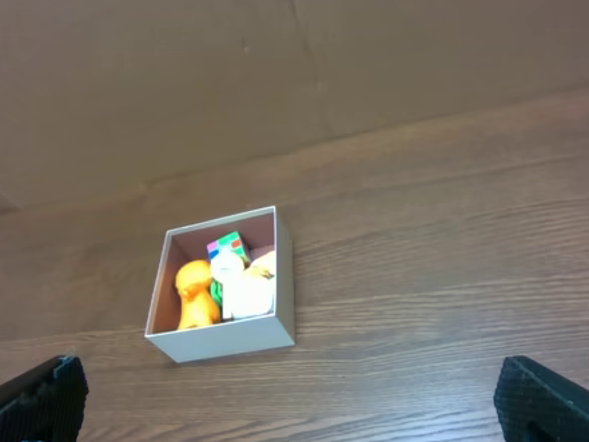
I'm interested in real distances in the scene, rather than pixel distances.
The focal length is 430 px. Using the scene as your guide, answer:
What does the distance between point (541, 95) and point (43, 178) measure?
3.490 ft

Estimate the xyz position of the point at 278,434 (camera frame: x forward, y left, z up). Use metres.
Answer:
(0.544, 0.020, -0.270)

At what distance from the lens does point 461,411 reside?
1.640 feet

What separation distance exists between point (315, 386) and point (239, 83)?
537 millimetres

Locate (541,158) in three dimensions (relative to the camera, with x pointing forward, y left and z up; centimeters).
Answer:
(69.8, -39.5, 10.0)

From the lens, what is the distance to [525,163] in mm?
702

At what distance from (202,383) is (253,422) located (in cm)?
10.2

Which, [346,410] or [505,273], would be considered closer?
[346,410]

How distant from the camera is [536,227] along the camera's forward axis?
62.2 centimetres

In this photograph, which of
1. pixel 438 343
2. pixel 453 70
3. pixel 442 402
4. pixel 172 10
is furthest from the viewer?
pixel 453 70

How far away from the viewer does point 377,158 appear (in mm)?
814

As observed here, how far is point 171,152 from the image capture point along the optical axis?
92.6 centimetres

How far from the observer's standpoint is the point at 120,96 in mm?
820

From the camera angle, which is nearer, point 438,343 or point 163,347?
point 438,343

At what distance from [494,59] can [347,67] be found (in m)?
0.25

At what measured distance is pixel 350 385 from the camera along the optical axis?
557 millimetres

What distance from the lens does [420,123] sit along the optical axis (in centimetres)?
83.8

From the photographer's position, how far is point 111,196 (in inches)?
39.35

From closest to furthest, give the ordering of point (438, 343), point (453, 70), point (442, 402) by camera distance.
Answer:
point (442, 402) < point (438, 343) < point (453, 70)

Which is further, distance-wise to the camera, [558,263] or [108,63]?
[108,63]

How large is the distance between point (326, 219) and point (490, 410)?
378 millimetres

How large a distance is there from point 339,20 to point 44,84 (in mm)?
559

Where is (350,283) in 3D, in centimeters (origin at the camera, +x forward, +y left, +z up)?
(65.5, -8.4, -9.4)
